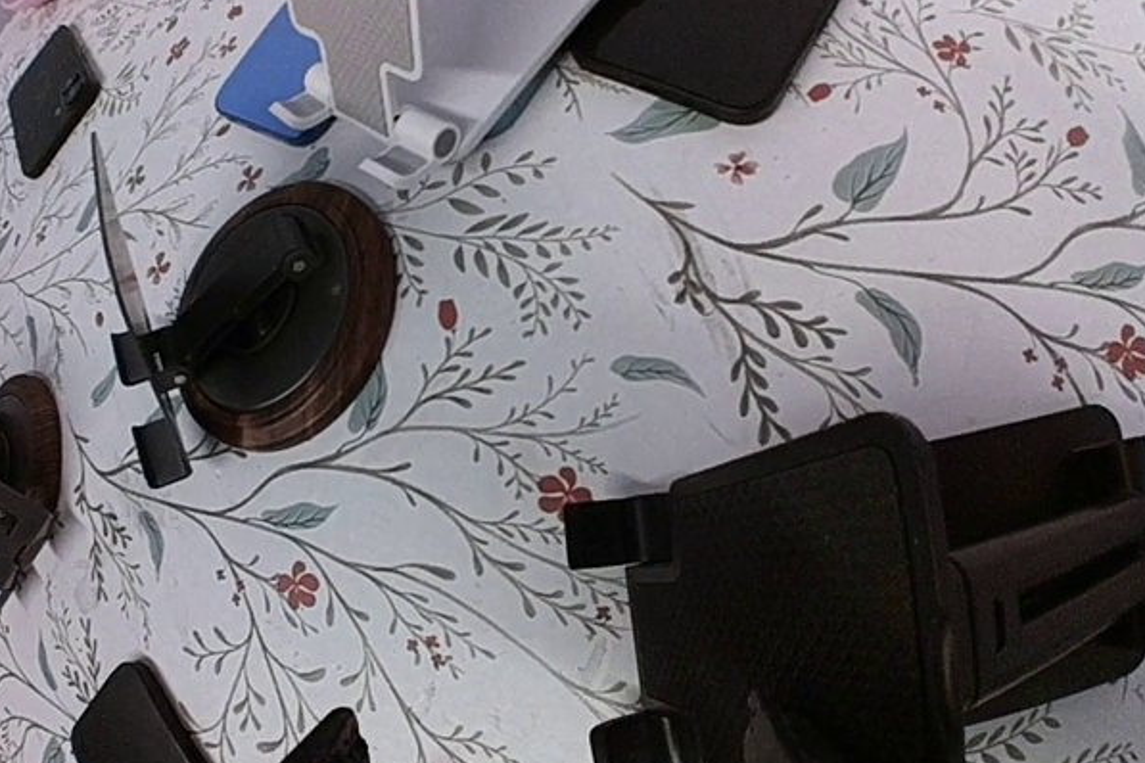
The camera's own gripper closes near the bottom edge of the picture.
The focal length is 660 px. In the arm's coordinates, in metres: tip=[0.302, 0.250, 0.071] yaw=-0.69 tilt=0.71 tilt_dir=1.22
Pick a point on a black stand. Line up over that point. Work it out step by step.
Black stand: pixel (902, 589)
Spot straight below the gripper: (626, 667)
Error right in the image: about 0.049 m
Error up in the image: about 0.022 m
Image right, in the arm's axes = (cos(yaw), sin(yaw)) = (cos(-0.69), sin(-0.69)) = (0.771, -0.637)
Image up, in the arm's axes = (-sin(yaw), cos(yaw)) = (0.637, 0.771)
Move = error right * image right + error up * image up = 0.049 * (0.771, -0.637) + 0.022 * (0.637, 0.771) = (0.052, -0.014) m
Goal = tip + move = (0.302, 0.250) + (0.052, -0.014) = (0.354, 0.236) m
Distance to move = sqrt(0.052^2 + (-0.014)^2) = 0.054 m
Lined up before moving (within 0.02 m)? 0.054 >= 0.02, so no
